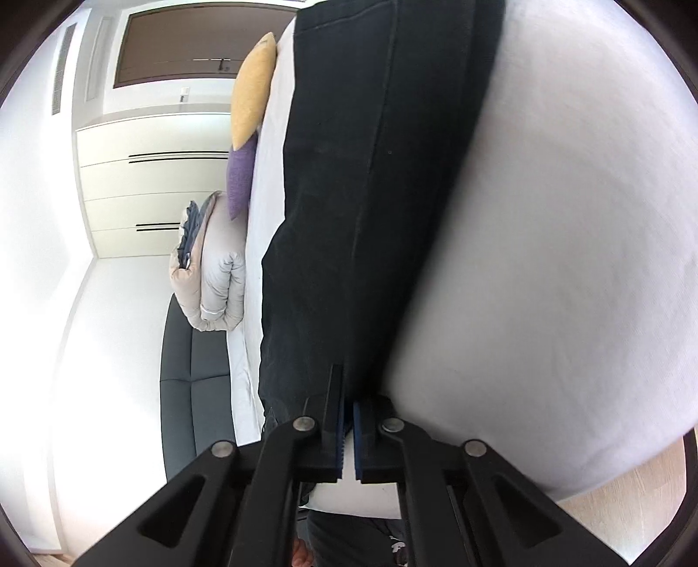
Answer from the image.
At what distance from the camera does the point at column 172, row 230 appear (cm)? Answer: around 298.5cm
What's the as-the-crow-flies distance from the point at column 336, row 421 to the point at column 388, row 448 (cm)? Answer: around 2.0cm
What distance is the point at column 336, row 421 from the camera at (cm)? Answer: around 8.7cm
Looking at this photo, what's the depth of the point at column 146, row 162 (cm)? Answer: around 222.2cm
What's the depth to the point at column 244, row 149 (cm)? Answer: around 100.7cm
